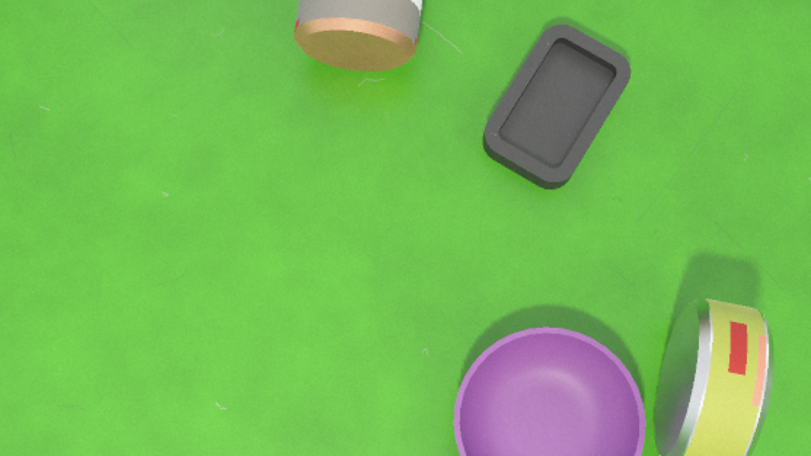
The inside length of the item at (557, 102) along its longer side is 3 inches.
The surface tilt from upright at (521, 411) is 90°.
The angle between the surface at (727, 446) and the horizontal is 45°.
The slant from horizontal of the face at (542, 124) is 0°.
